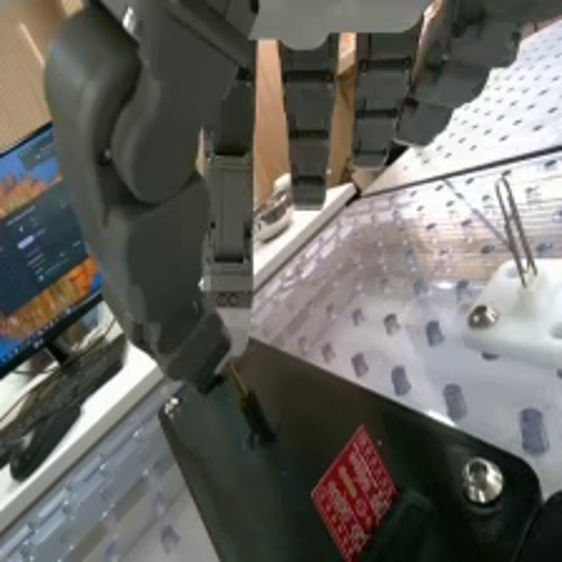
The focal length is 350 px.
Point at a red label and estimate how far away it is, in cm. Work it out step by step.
Pixel: (355, 493)
Edge pixels: (327, 474), (383, 513)
Size in pixels = sqrt((383 - 327)**2 + (513 - 474)**2) = 68 px
True size ~ 1.8 cm
Depth = focal length * true size / size in pixels = 350 * 1.8 / 68 = 9.3 cm
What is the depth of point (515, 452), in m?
0.10
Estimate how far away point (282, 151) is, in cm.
295.2
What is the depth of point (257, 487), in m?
0.13
